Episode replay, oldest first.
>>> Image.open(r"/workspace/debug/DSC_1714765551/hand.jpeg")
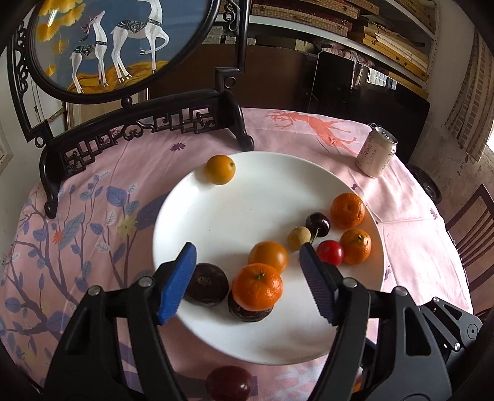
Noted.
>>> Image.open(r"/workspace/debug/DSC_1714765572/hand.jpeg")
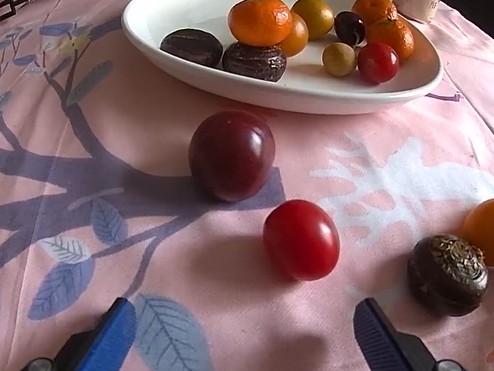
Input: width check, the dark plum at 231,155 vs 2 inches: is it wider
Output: No.
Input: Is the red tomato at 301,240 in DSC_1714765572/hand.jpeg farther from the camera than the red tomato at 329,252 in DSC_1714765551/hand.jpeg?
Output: No.
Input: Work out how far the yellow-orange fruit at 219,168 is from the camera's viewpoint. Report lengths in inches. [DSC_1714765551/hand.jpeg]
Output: Approx. 8.6 inches.
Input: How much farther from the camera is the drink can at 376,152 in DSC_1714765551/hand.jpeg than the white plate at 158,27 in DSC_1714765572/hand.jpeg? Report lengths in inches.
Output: 2.1 inches.
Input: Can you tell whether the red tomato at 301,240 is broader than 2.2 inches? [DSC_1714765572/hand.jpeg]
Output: No.
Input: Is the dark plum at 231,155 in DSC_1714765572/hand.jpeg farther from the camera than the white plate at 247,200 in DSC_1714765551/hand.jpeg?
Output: No.
